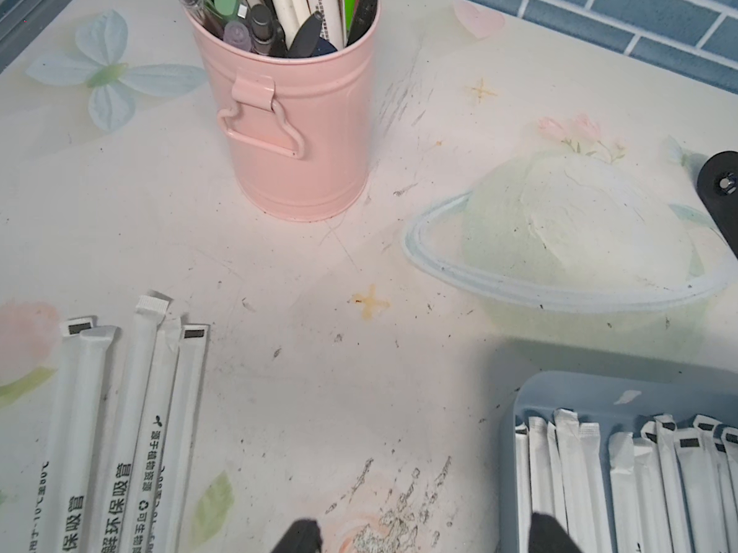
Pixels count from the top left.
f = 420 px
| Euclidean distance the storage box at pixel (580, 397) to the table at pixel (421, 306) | 11.0 cm |
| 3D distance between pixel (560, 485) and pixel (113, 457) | 23.4 cm |
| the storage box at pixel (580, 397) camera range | 23.1 cm |
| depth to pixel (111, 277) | 26.7 cm |
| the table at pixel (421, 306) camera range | 27.1 cm |
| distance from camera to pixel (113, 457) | 22.5 cm |
